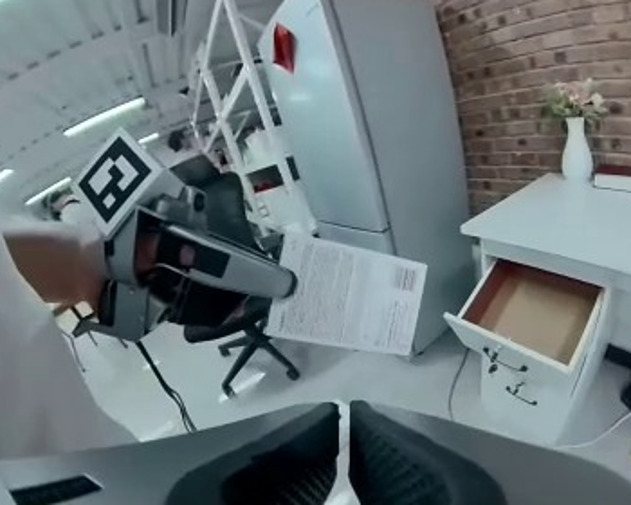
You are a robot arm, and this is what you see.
> Does the gap between the lens and the spot at pixel (x=274, y=354) exceed 200 cm?
A: Yes
B: No
B
> how far between the spot at pixel (x=431, y=179) and the spot at pixel (x=112, y=165)
A: 233.5 cm
B: 111.1 cm
C: 490.8 cm
B
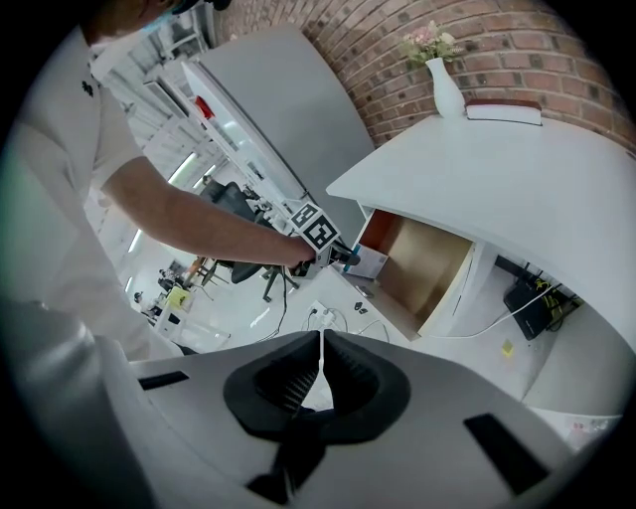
> Does the gap between the lens and the spot at pixel (x=226, y=290) exceed 100 cm?
A: No
B: Yes
B
> how far between the spot at pixel (x=418, y=246) and the spot at pixel (x=340, y=123)
A: 26.6 cm
B: 121.6 cm
C: 44.1 cm
D: 73.2 cm
D
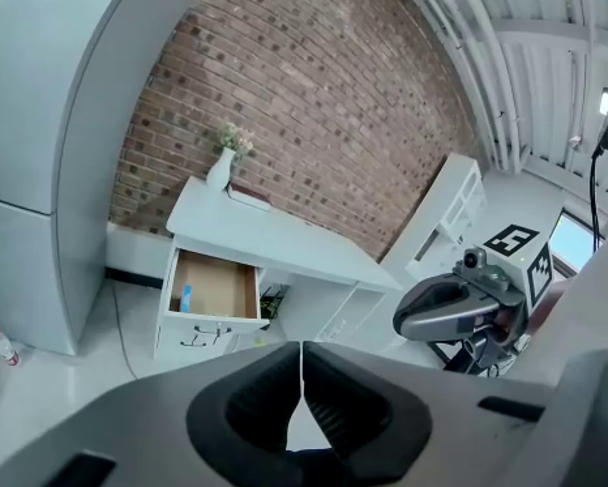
> Does the gap between the lens and the spot at pixel (x=463, y=167) exceed 300 cm?
A: No
B: Yes
A
> how far between the spot at pixel (x=333, y=122) and the spot at pixel (x=469, y=320)
A: 374.4 cm
B: 222.4 cm
C: 630.5 cm
D: 132.0 cm
D
